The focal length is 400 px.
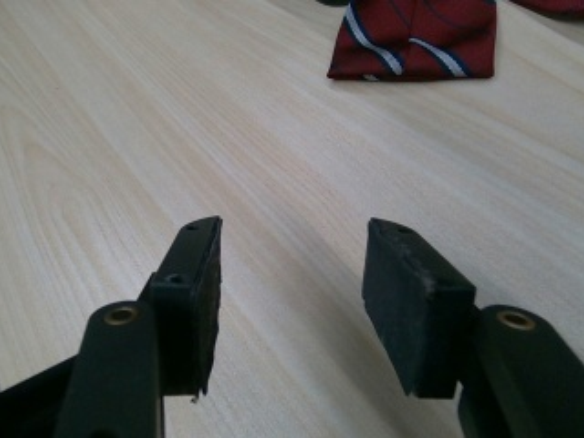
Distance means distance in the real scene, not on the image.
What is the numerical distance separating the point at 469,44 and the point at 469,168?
0.053 metres

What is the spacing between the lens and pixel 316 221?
0.155 m

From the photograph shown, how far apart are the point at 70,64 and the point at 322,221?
0.601 ft

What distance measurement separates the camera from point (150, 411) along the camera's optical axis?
0.047m

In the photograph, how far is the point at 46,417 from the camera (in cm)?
5.7

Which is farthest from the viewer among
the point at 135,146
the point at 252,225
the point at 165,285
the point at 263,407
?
the point at 135,146

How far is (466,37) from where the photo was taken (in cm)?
16.6

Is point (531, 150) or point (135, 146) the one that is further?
point (135, 146)

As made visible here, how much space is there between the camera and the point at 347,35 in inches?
6.95

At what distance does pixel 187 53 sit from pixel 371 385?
0.178 m

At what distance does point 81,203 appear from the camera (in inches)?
7.20

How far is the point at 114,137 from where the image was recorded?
0.635 feet

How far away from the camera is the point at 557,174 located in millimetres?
143

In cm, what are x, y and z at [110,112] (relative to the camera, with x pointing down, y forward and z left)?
(-5.6, 20.1, 9.6)

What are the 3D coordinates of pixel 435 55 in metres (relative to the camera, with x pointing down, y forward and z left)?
(-0.065, 0.163, -0.056)

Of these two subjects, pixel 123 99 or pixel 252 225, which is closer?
pixel 252 225

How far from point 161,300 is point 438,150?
0.124m

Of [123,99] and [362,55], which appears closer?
[362,55]

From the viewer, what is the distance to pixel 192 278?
0.071 m

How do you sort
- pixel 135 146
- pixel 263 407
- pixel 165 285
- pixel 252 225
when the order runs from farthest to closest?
pixel 135 146 > pixel 252 225 > pixel 263 407 > pixel 165 285

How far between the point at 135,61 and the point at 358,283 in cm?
16.9

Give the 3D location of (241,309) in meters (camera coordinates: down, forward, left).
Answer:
(0.034, 0.148, 0.019)
